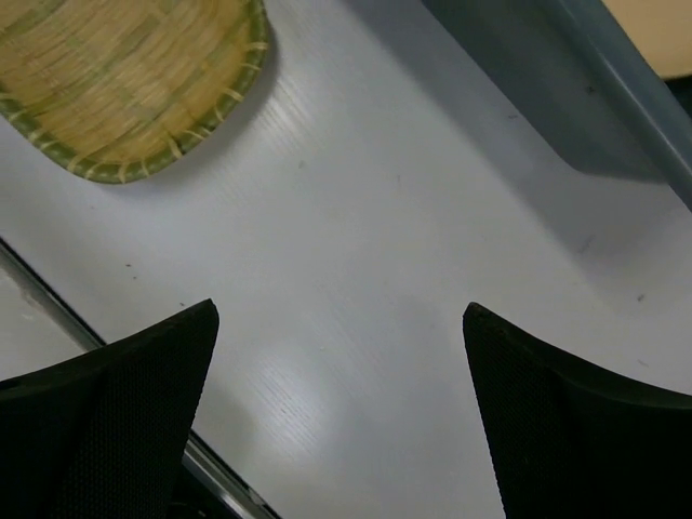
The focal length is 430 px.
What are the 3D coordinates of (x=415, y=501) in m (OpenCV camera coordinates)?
(0.051, 0.207, 0.356)

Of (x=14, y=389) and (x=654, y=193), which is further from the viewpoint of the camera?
(x=654, y=193)

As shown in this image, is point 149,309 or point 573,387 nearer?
point 573,387

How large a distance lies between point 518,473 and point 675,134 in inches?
6.46

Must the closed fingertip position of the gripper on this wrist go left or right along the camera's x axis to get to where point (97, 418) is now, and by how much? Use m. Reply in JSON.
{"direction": "left", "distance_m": 0.044}

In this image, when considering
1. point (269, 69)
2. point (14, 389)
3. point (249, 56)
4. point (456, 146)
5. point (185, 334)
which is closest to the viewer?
point (14, 389)

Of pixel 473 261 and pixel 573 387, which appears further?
pixel 473 261

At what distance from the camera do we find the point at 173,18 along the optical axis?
0.271m

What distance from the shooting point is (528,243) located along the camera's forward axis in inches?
12.93

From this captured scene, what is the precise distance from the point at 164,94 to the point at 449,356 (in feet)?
0.916

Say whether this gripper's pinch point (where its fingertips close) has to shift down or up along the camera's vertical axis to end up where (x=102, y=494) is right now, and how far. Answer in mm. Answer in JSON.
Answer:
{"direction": "down", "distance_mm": 28}

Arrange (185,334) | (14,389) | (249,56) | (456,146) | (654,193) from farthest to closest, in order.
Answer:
(654,193)
(456,146)
(249,56)
(185,334)
(14,389)

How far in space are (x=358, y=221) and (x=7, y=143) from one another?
0.243m

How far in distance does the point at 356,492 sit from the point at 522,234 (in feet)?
0.818

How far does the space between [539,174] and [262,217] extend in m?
0.209

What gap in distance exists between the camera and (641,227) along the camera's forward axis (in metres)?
0.336

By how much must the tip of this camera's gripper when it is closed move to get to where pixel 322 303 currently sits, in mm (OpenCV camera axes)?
(-19, 16, 171)

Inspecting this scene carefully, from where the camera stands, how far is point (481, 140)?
12.27 inches

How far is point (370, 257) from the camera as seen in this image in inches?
12.51

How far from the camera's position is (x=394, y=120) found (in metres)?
0.303

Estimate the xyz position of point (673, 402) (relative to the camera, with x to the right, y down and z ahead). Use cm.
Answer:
(4.8, 2.2, 6.4)

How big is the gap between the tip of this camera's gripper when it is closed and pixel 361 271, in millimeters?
170

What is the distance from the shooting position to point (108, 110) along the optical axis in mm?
272

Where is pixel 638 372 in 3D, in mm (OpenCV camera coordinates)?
(241, 99, 357)

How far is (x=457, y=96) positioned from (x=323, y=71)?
97 mm

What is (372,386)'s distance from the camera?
1.098ft

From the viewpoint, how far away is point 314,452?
0.339m
